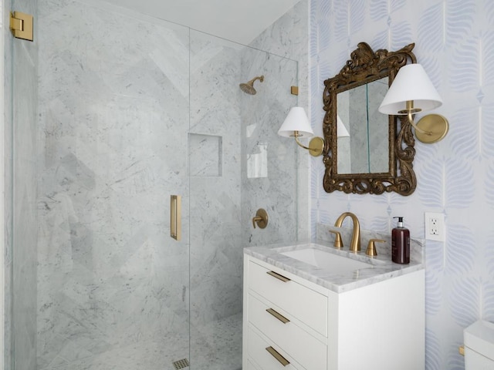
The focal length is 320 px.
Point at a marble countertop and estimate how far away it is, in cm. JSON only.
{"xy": [326, 274], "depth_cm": 114.0}
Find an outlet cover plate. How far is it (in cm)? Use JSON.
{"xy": [434, 227], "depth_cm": 126.9}
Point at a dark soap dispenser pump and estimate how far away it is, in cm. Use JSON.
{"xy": [400, 243], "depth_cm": 127.7}
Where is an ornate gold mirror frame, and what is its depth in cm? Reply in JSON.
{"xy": [398, 142], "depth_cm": 138.0}
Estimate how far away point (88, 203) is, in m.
1.480
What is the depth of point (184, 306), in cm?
164.5
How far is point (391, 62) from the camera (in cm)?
141.0
